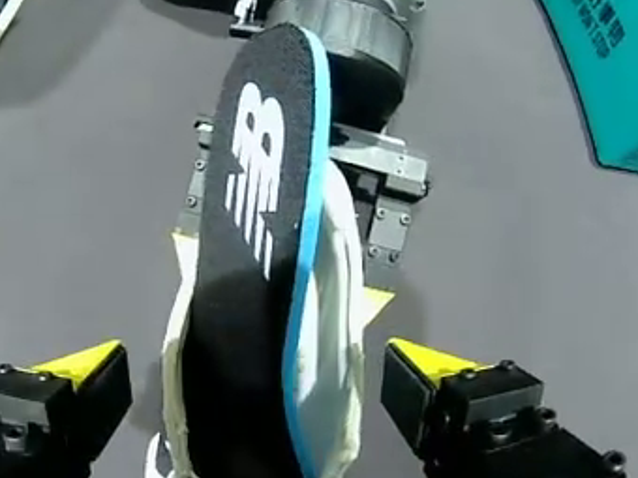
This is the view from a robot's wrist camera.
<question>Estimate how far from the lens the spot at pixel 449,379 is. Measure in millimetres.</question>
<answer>It's roughly 88 mm from the lens.</answer>
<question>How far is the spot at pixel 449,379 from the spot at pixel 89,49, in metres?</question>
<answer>approx 0.380 m</answer>
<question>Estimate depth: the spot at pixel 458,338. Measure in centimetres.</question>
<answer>25.0 cm from the camera.</answer>
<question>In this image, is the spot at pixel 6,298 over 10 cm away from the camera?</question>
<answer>Yes</answer>
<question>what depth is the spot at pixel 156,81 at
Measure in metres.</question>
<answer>Approximately 0.286 m.</answer>
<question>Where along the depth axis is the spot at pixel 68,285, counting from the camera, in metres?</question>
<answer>I'd say 0.238 m.</answer>
